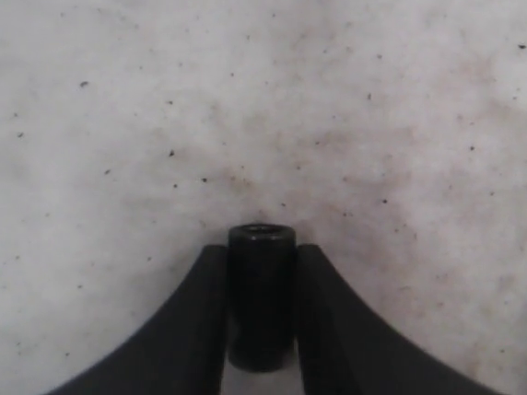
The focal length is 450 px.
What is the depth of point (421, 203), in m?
0.13
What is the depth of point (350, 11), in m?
0.12
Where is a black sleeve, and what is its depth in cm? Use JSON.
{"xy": [262, 303], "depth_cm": 10.6}
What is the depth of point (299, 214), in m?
0.12
